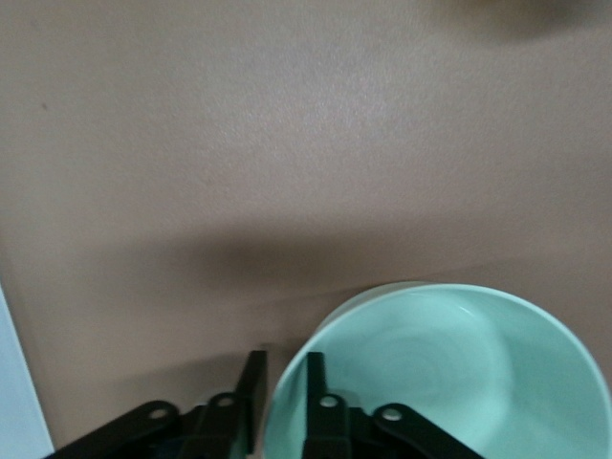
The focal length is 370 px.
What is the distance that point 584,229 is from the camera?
0.509 feet

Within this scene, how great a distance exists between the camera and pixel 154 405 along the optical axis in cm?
11.1

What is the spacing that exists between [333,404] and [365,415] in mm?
12

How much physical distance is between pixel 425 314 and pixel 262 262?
7.4cm

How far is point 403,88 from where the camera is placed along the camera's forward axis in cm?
14.8

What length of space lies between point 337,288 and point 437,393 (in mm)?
68

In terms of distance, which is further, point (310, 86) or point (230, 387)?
point (230, 387)

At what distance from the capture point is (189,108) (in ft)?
0.491

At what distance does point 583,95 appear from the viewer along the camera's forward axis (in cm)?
14.7

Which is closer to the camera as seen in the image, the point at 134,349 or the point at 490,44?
the point at 490,44

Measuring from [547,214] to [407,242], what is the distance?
6.0 cm

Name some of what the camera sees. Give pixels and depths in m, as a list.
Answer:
- green bowl (459, 374): 0.166 m

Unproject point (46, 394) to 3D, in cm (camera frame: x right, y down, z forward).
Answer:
(-12.2, 7.5, 17.0)

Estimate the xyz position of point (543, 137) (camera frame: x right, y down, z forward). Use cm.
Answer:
(9.6, -3.9, 15.0)

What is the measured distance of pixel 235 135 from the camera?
0.151m

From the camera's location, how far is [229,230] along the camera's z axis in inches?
6.19

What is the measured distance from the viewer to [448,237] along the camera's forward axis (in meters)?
0.156
